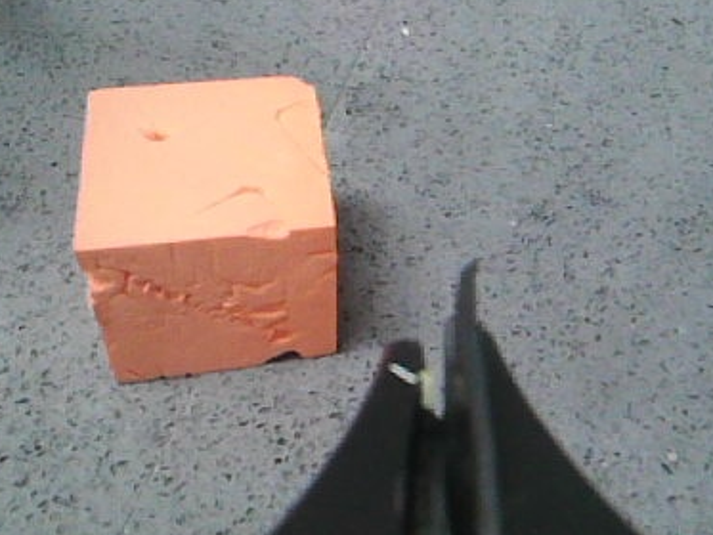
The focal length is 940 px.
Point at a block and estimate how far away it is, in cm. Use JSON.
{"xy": [207, 216], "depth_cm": 23.6}
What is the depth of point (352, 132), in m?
0.346
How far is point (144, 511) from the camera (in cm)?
24.3
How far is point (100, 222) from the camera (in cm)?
23.2
